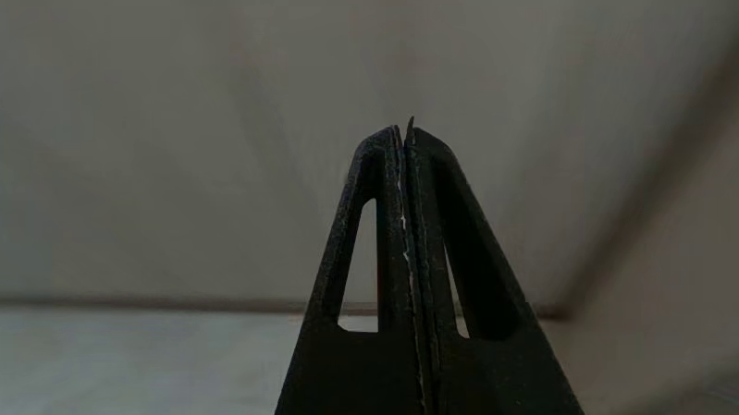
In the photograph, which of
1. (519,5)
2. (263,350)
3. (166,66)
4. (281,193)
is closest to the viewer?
(519,5)

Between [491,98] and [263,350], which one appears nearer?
[491,98]

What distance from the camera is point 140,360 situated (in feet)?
3.295

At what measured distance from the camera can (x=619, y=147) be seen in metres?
0.568

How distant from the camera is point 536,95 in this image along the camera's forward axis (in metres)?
0.498

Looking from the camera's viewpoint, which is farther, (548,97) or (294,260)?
(294,260)

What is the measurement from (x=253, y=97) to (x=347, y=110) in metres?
0.081

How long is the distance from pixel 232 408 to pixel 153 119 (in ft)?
1.907

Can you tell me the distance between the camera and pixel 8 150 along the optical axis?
0.592 metres

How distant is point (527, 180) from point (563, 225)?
12.5 cm

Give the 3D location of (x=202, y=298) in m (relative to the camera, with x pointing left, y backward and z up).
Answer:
(0.280, -1.012, -0.150)

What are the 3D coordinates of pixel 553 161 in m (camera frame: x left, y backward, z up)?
(-0.178, -0.593, 0.046)

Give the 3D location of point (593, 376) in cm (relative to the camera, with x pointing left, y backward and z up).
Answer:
(-26.0, -72.8, -19.6)

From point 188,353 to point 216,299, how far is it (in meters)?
0.098

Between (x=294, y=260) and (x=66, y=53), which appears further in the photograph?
(x=294, y=260)

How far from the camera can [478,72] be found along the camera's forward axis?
0.475 meters

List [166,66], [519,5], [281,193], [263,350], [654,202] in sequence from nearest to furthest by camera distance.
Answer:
[519,5], [166,66], [654,202], [281,193], [263,350]

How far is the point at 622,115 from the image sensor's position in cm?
51.9

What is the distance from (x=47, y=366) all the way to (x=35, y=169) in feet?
1.717

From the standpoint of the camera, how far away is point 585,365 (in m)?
0.759

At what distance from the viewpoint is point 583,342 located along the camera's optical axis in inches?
30.98

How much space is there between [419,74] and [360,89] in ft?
0.170

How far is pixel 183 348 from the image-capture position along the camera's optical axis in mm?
1010
